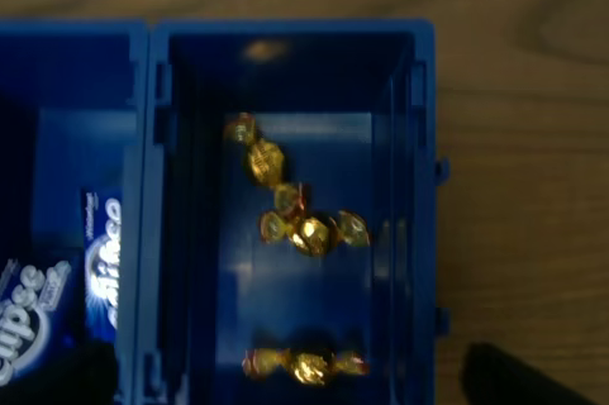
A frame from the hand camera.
Need the left-right offset of the gold candy @ [353, 232] wrt the fingertips. (in centimeters) Positive means right. Answer: +2.8
how far ahead of the gripper tips is the gold candy @ [353, 232] along its axis
(in centimeters) Answer: 11.2
